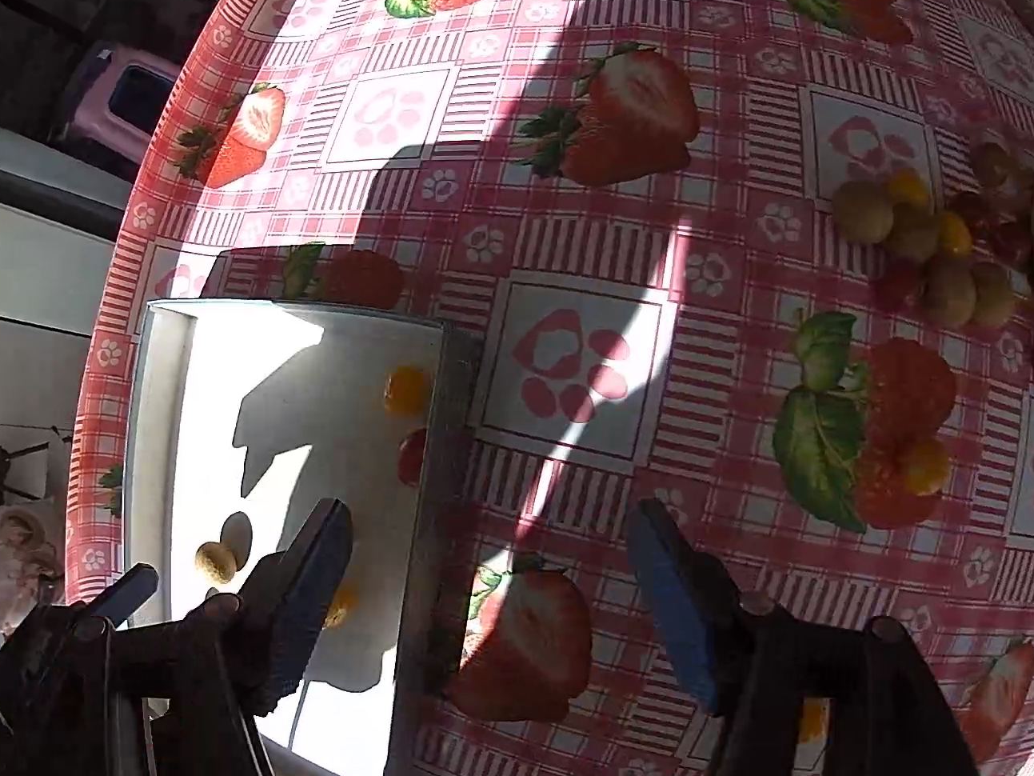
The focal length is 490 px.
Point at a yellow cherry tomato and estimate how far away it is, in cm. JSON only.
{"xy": [409, 382], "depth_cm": 20.2}
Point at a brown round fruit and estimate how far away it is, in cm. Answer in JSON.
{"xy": [861, 205], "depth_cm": 13.6}
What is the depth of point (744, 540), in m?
0.16
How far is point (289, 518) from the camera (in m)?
0.23
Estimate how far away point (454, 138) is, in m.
0.23
